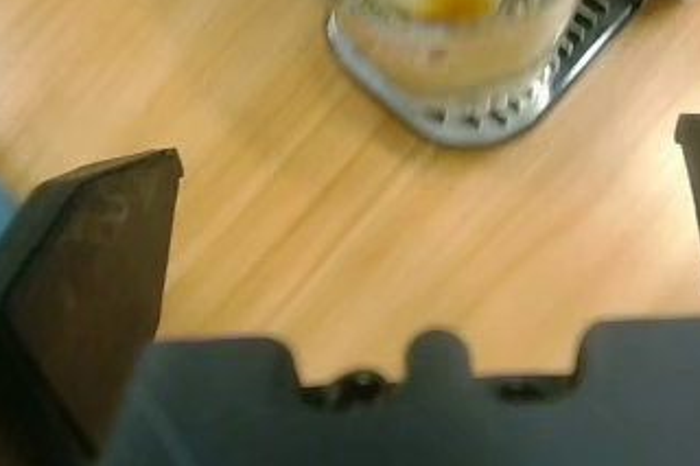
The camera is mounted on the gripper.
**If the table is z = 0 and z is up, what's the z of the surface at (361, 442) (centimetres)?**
17.3

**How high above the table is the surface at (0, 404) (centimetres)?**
15.1

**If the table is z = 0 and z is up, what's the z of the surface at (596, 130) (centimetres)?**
0.0

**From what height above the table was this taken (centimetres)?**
22.4

